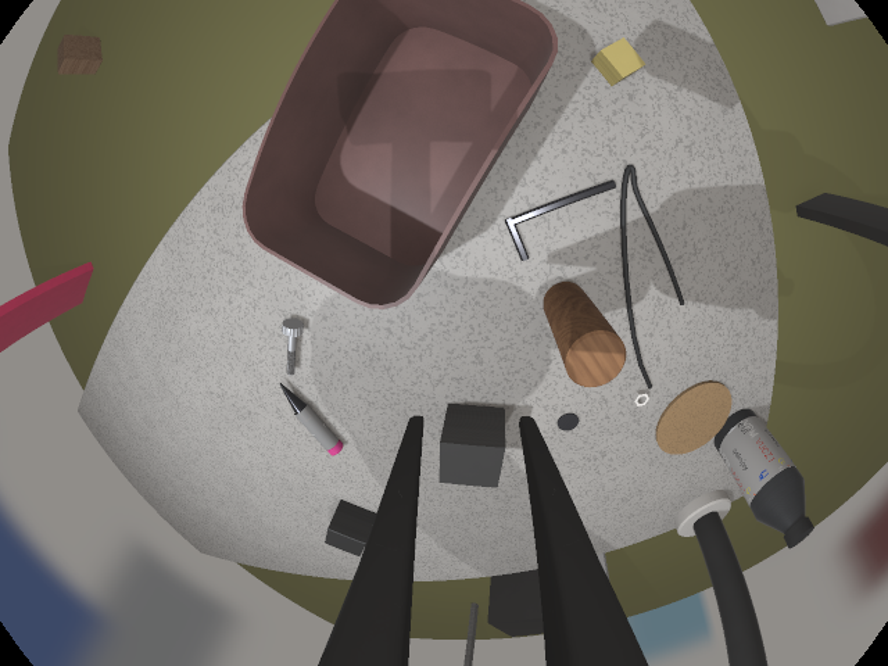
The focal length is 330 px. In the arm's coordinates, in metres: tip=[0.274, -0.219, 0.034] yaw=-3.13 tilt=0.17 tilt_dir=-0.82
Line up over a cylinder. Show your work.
Cylinder: at (583, 336)
Going straight down, the gripper lands at: (482, 300)
Gap right in the picture ≈ 0.051 m
Gap up in the picture ≈ 0.015 m, ignoring height (the point only appears below the landing spot because of the viewpoint)
Picture right, in the arm's axes = (cos(yaw), sin(yaw)) = (cos(-3.13), sin(-3.13)) = (-1.000, -0.012)
Picture up, in the arm's axes = (-sin(yaw), cos(yaw)) = (0.012, -1.000)
Move = gap right × picture right + gap up × picture up = 0.051 × (-1.000, -0.012) + 0.015 × (0.012, -1.000) = (-0.051, -0.016) m
Goal = tip + move = (0.274, -0.219) + (-0.051, -0.016) = (0.223, -0.235) m
Distance to move = √((-0.051)² + (-0.016)²) = 0.053 m
Lined up to begin with (within 0.02 m)? 0.053 ≥ 0.02, so no
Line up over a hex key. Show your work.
Hex key: at (548, 208)
Going straight down, the gripper lands at: (482, 300)
Gap right in the picture ≈ 0.042 m
Gap up in the picture ≈ 0.070 m
Picture right, in the arm's axes = (cos(yaw), sin(yaw)) = (cos(-3.13), sin(-3.13)) = (-1.000, -0.012)
Picture up, in the arm's axes = (-sin(yaw), cos(yaw)) = (0.012, -1.000)
Move = gap right × picture right + gap up × picture up = 0.042 × (-1.000, -0.012) + 0.070 × (0.012, -1.000) = (-0.041, -0.071) m
Goal = tip + move = (0.274, -0.219) + (-0.041, -0.071) = (0.233, -0.290) m
Distance to move = √((-0.041)² + (-0.071)²) = 0.082 m
Lined up to begin with (within 0.02 m)? 0.082 ≥ 0.02, so no
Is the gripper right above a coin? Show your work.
Coin: at (568, 422)
Going straight down, the gripper lands at: (482, 300)
Gap right in the picture ≈ 0.086 m
Gap up in the picture ≈ -0.109 m
Picture right, in the arm's axes = (cos(yaw), sin(yaw)) = (cos(-3.13), sin(-3.13)) = (-1.000, -0.012)
Picture up, in the arm's axes = (-sin(yaw), cos(yaw)) = (0.012, -1.000)
Move = gap right × picture right + gap up × picture up = 0.086 × (-1.000, -0.012) + (-0.109) × (0.012, -1.000) = (-0.087, 0.108) m
Goal = tip + move = (0.274, -0.219) + (-0.087, 0.108) = (0.187, -0.111) m
Distance to move = √((-0.087)² + 0.108²) = 0.139 m
Lined up (within 0.02 m)? 0.139 ≥ 0.02, so no
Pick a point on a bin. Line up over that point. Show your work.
Bin: at (391, 136)
Going straight down, the gripper lands at: (482, 300)
Gap right in the picture ≈ -0.065 m
Gap up in the picture ≈ 0.118 m
Picture right, in the arm's axes = (cos(yaw), sin(yaw)) = (cos(-3.13), sin(-3.13)) = (-1.000, -0.012)
Picture up, in the arm's axes = (-sin(yaw), cos(yaw)) = (0.012, -1.000)
Move = gap right × picture right + gap up × picture up = -0.065 × (-1.000, -0.012) + 0.118 × (0.012, -1.000) = (0.066, -0.117) m
Goal = tip + move = (0.274, -0.219) + (0.066, -0.117) = (0.340, -0.336) m
Distance to move = √(0.066² + (-0.117)²) = 0.134 m
Lined up to begin with (within 0.02 m)? 0.134 ≥ 0.02, so no
